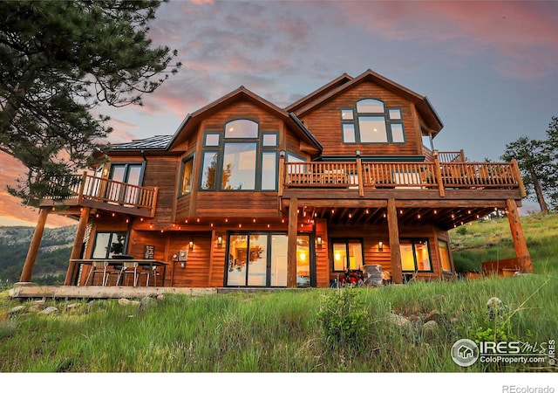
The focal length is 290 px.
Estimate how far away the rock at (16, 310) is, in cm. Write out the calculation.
Opposite edges: (8, 312), (25, 307)
Real size ≈ 35.1 cm
Apparent size = sqrt((25 - 8)^2 + (312 - 307)^2) = 18 px
Depth = focal length * real size / apparent size = 290 * 35.1 / 18 = 565.5 cm
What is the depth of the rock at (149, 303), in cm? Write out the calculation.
Opposite edges: (139, 305), (156, 300)
Real size ≈ 33.2 cm
Apparent size = sqrt((156 - 139)^2 + (305 - 300)^2) = 18 px
Depth = focal length * real size / apparent size = 290 * 33.2 / 18 = 534.9 cm
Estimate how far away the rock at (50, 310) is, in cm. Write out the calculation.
Opposite edges: (39, 313), (57, 308)
Real size ≈ 35.9 cm
Apparent size = sqrt((57 - 39)^2 + (313 - 308)^2) = 19 px
Depth = focal length * real size / apparent size = 290 * 35.9 / 19 = 547.9 cm
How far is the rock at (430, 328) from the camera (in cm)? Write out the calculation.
Opposite edges: (421, 327), (438, 327)
Real size ≈ 18.8 cm
Apparent size = 438 - 421 = 17 px
Depth = focal length * real size / apparent size = 290 * 18.8 / 17 = 320.7 cm
